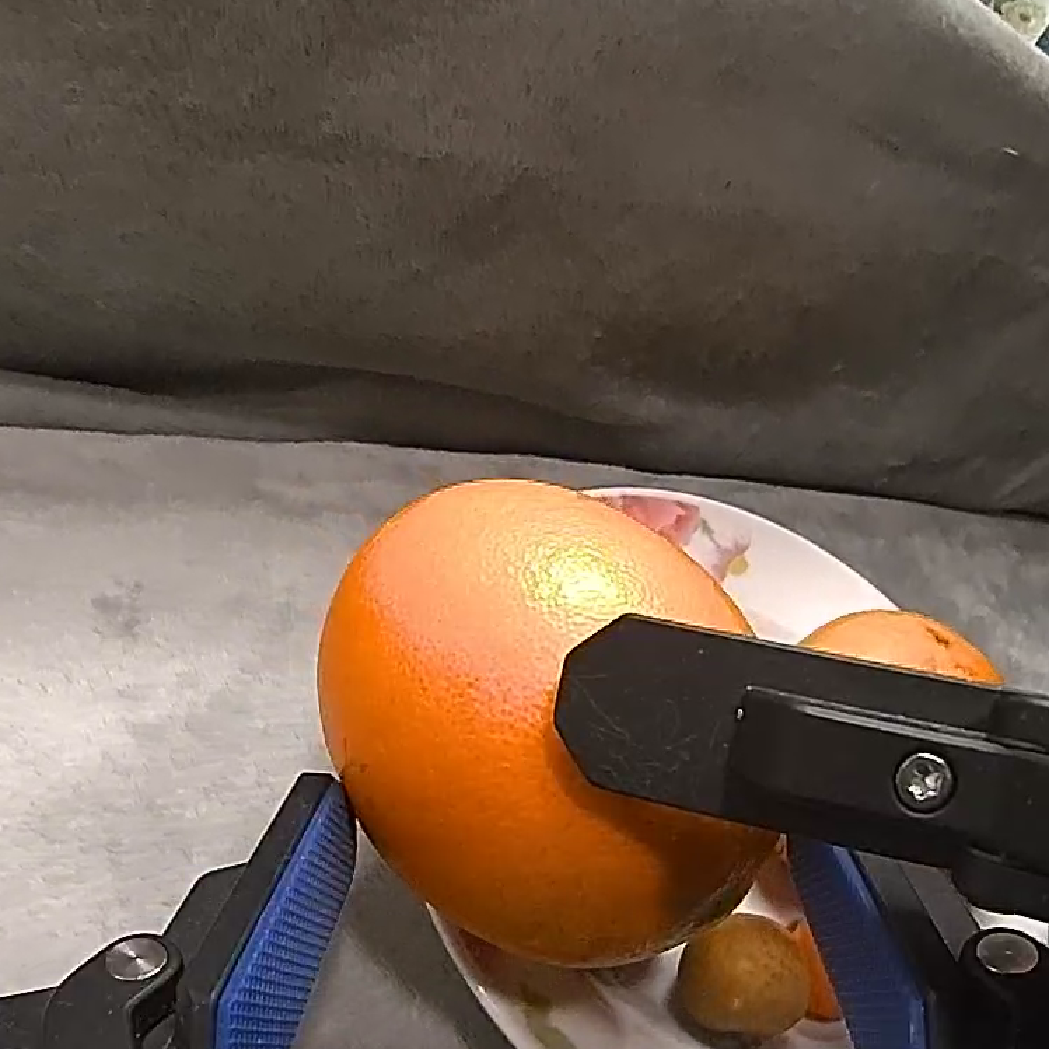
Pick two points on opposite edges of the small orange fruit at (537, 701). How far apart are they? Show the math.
True size ≈ 6.7 cm
Endpoints: (512, 480), (569, 966)
Apparent size = √((569 − 512)² + (966 − 480)²) = 489 px
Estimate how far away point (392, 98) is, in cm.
16.7
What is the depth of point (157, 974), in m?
0.070
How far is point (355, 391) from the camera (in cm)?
24.2
